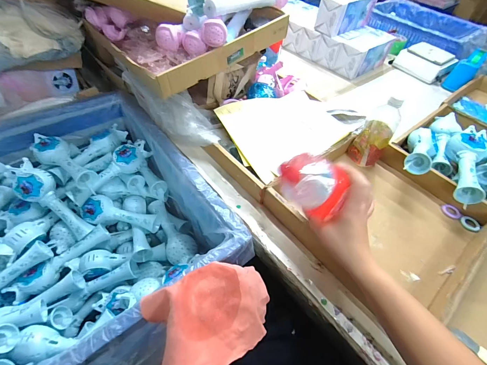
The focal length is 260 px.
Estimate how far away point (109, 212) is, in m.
0.661
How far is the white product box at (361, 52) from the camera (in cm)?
100.0
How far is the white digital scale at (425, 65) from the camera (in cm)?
102.3
